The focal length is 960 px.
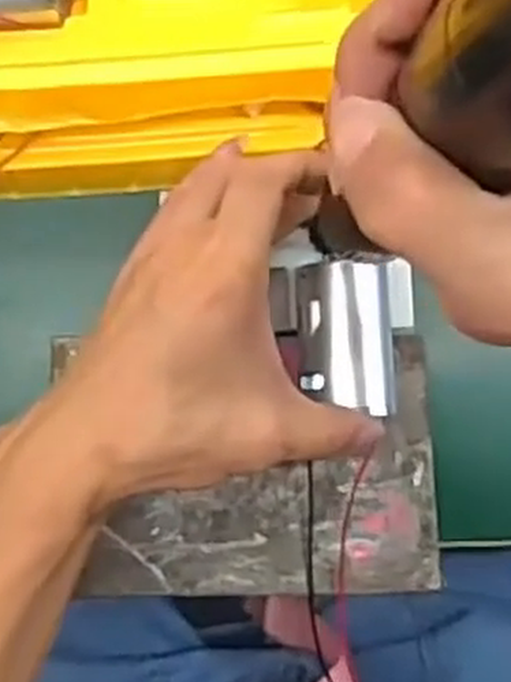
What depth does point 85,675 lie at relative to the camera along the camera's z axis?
0.507 m

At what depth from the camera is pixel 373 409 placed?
36.6 centimetres

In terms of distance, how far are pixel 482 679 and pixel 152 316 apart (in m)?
0.329

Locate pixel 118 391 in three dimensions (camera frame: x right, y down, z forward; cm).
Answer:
(-4.4, 1.6, 30.7)

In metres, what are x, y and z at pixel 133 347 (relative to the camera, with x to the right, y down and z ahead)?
(-0.039, 0.002, 0.307)

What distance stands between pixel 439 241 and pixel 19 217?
0.241 m

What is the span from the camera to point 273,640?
20.83 inches

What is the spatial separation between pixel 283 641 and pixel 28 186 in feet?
0.937

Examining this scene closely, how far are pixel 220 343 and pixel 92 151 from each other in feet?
0.381

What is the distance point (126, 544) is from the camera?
369 mm

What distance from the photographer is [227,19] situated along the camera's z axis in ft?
1.170

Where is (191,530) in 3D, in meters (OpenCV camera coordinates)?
(-0.025, 0.072, 0.376)

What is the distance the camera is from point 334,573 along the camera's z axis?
0.387 m

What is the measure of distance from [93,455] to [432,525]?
0.152 metres

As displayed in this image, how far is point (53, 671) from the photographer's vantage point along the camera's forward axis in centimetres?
50.4

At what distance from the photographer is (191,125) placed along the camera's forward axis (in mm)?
380

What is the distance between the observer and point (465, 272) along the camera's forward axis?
0.630 feet
